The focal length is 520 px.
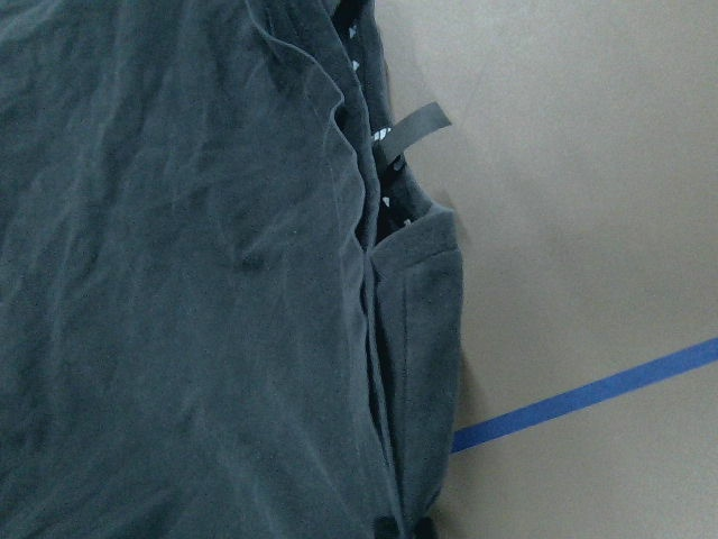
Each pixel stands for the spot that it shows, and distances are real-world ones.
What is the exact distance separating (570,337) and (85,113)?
1.130ft

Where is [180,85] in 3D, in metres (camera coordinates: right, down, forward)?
(-0.116, -0.117, 0.334)

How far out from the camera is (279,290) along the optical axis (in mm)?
297

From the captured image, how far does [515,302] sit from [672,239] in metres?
0.078

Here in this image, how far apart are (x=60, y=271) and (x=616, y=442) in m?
0.340

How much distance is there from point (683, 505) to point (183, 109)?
345 mm

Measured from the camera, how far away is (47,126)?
36.6 centimetres

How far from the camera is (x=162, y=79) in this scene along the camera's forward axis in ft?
1.108

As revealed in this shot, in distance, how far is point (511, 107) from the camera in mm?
276

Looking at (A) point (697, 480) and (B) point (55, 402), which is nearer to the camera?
(A) point (697, 480)

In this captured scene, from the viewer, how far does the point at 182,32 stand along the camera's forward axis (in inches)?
12.93

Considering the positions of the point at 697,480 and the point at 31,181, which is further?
the point at 31,181

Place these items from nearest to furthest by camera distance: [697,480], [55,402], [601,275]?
[697,480] → [601,275] → [55,402]

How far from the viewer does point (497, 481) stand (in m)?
0.245

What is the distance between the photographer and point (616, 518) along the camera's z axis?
0.750ft

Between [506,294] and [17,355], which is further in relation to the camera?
[17,355]

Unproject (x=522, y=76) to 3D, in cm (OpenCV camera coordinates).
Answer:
(8.6, -10.1, 27.6)

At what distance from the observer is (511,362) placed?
265 mm

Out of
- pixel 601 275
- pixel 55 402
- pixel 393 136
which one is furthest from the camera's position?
pixel 55 402

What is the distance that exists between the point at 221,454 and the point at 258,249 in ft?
0.382

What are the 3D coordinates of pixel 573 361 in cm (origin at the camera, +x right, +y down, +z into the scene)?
(10.5, 4.6, 25.6)

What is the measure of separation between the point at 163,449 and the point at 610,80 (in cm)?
31.3

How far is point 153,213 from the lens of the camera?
13.14 inches
